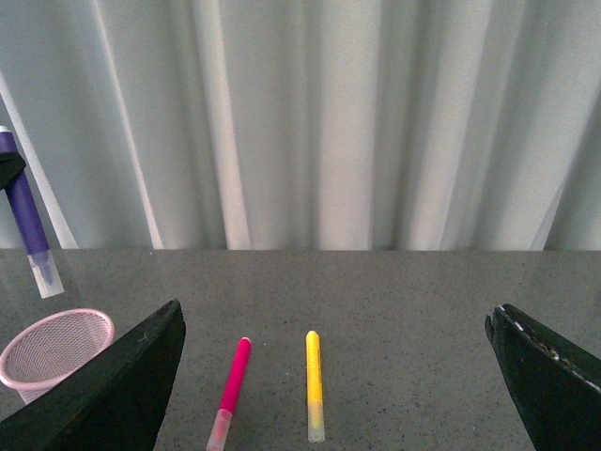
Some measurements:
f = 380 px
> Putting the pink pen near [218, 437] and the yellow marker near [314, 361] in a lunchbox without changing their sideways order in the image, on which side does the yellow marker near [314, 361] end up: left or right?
Right.
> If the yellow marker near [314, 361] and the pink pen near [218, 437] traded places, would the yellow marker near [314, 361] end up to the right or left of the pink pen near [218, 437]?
Left.
